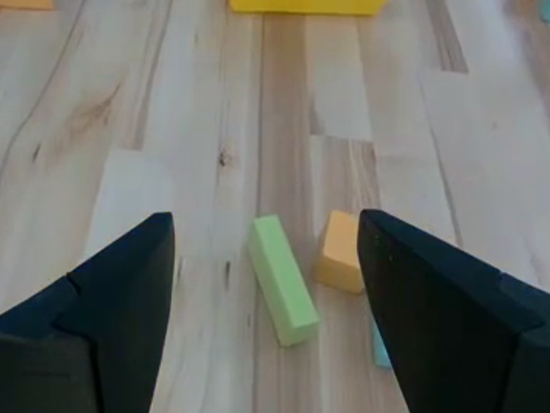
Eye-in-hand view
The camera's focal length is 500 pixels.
Which lateral direction should the end effector move to line up with the orange cube located at (339, 248)?
A: left
B: right
B
Name the horizontal direction in the image that the green bar should be moved to align with the gripper.
A: right
B: left
B
Which way in the image should the gripper move, vertically, to back off from the green bar? Choose up or down.
A: up
B: down
A
